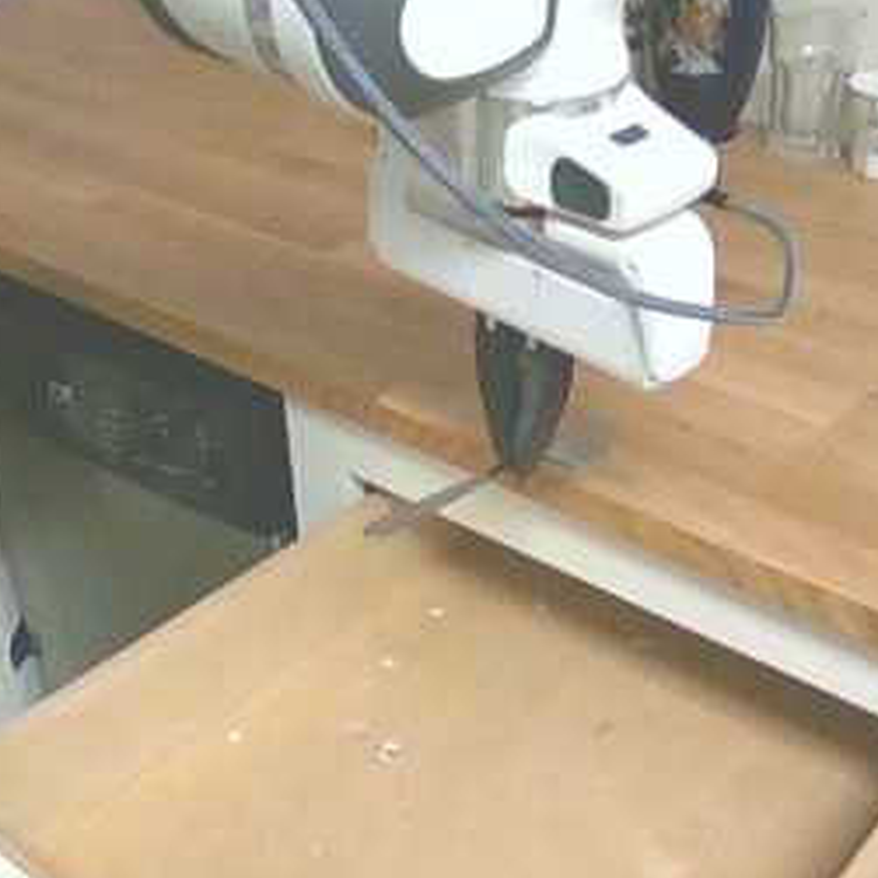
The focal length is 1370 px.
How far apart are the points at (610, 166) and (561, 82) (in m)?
0.041
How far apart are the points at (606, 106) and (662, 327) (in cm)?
9.8
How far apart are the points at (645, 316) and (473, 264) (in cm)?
11.0
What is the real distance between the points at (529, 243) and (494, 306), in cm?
4.4
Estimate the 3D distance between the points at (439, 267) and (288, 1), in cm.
20.8
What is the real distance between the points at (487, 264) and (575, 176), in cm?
9.5
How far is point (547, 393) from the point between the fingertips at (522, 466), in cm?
6.0
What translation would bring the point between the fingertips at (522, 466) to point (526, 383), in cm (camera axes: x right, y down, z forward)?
0.0, -4.2, -4.7
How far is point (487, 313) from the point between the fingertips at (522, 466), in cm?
9.3
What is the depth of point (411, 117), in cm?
52.4
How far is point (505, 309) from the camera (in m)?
0.661
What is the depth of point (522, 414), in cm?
69.6
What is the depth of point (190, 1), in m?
0.548
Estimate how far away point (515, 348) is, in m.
0.679
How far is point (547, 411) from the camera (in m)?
0.696
